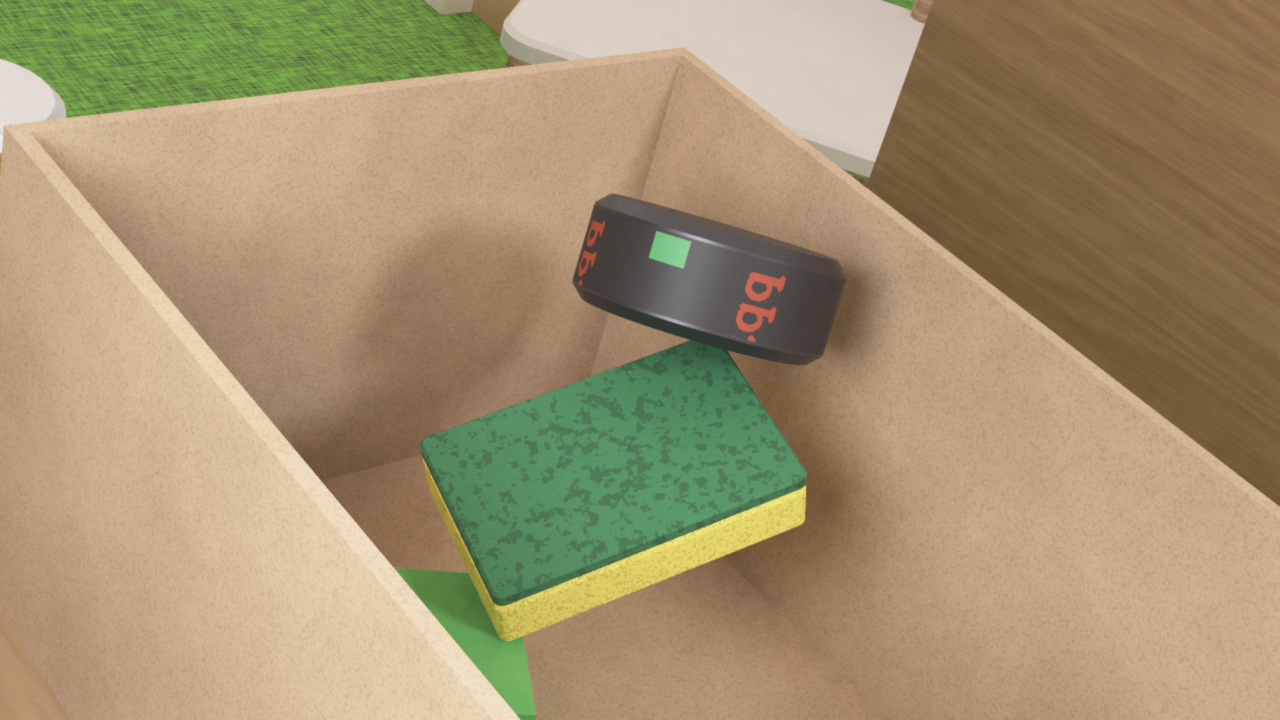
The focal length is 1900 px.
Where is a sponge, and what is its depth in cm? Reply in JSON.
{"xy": [612, 485], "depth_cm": 58.2}
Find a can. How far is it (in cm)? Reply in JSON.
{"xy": [708, 281], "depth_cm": 57.3}
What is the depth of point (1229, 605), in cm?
55.7
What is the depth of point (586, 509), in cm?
57.7
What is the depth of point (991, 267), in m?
1.131
